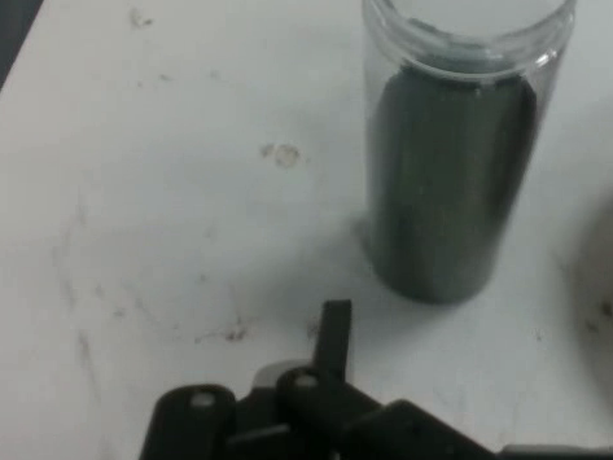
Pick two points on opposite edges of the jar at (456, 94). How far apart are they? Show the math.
True size: about 5.9 cm
Edge pixels: (364, 84), (547, 104)
Apparent size = sqrt((547 - 364)^2 + (104 - 84)^2) = 184 px
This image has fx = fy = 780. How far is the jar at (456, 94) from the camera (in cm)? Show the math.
Distance = focal length * true size / apparent size = 780 * 5.9 / 184 = 25.0 cm
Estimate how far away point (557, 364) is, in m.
0.345
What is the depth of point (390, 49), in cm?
22.4
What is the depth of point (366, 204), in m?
0.385
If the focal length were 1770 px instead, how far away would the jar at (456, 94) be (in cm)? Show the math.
Distance = focal length * true size / apparent size = 1770 * 5.9 / 184 = 56.8 cm
